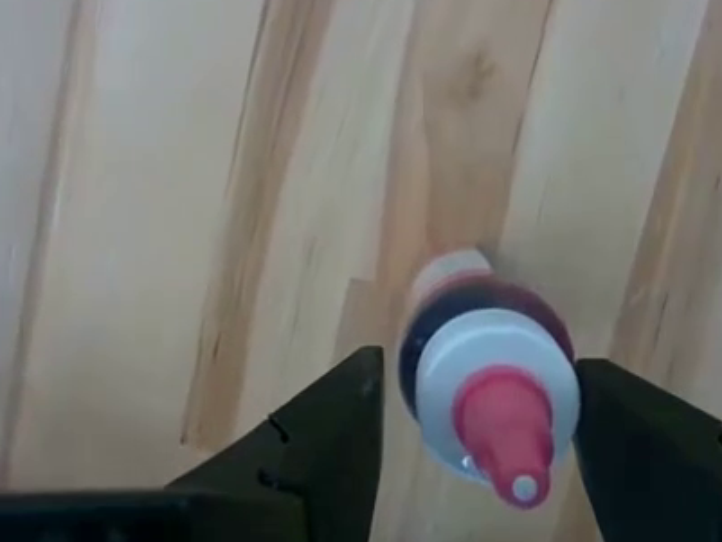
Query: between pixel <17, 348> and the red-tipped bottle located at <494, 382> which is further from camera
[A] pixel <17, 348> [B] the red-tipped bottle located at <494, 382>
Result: A
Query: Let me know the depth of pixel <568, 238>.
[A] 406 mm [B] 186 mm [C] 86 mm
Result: B
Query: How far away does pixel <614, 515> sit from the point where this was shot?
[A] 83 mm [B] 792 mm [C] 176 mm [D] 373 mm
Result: A
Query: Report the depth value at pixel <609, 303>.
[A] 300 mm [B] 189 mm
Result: B
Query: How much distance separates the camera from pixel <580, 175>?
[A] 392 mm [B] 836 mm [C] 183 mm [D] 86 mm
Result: C
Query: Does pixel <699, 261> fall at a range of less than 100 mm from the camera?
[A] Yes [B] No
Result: B
